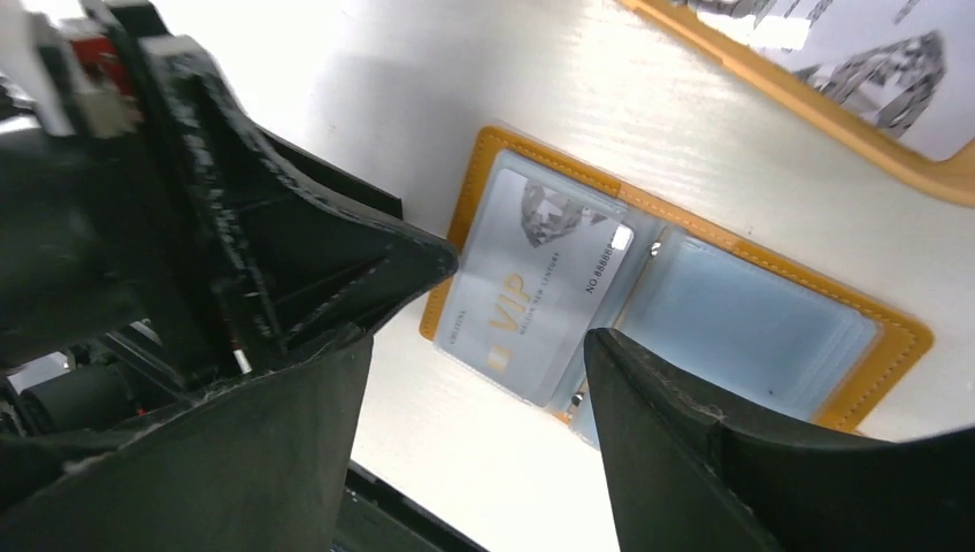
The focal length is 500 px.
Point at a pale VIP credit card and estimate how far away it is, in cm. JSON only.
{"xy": [535, 293], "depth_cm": 19.0}
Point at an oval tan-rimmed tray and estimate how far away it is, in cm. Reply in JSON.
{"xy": [805, 106], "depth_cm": 13.6}
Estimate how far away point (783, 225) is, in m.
0.15
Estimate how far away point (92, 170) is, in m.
0.10
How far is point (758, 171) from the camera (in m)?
0.15
